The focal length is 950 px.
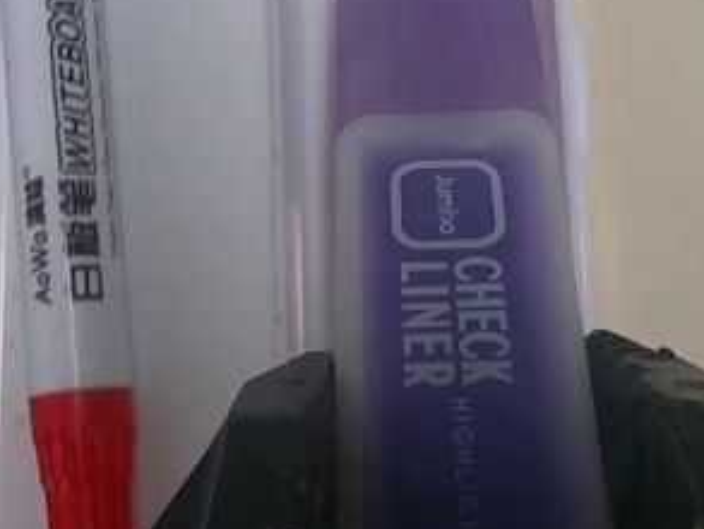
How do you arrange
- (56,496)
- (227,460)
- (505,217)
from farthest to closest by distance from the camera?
(56,496) → (505,217) → (227,460)

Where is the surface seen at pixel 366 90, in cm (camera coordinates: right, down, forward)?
(0.2, -2.0, 11.1)

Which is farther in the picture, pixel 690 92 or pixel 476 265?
pixel 690 92

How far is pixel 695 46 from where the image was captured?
0.143 meters

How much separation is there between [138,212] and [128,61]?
0.024m

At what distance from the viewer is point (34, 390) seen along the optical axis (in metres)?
0.136

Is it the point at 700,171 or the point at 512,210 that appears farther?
the point at 700,171

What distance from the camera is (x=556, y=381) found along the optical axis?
0.085 m

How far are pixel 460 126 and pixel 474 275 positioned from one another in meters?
0.020

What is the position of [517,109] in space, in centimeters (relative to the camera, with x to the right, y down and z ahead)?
(1.8, -1.7, 10.6)

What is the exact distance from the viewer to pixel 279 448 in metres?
0.076

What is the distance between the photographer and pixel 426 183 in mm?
99

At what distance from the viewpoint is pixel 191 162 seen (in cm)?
14.6

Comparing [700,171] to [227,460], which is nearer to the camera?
[227,460]

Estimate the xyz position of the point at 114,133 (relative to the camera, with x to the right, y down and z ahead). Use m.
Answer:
(-0.036, -0.020, 0.148)

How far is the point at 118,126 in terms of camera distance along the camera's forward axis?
148mm

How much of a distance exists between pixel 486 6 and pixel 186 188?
0.055 metres

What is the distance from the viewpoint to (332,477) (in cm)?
8.1

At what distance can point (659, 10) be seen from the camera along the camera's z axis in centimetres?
14.5

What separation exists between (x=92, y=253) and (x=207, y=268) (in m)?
0.017

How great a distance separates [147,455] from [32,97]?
5.6 cm

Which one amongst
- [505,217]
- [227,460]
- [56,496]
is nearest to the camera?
[227,460]

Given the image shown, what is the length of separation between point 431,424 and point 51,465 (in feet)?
0.235
